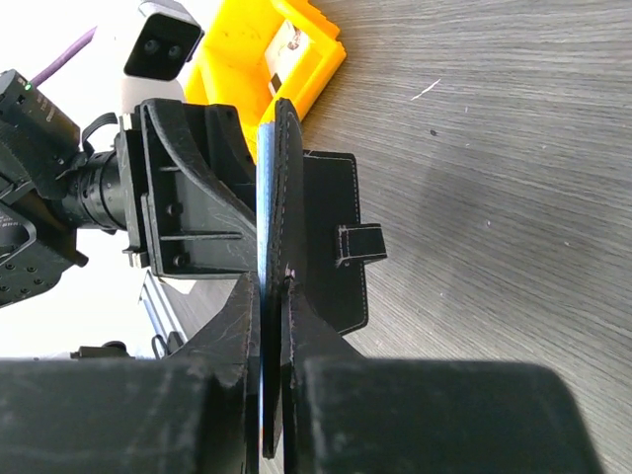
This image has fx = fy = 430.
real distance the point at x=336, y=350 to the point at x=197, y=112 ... 215 mm
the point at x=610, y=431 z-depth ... 198 mm
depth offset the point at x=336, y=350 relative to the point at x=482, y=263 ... -175 mm
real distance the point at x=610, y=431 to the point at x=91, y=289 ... 771 mm
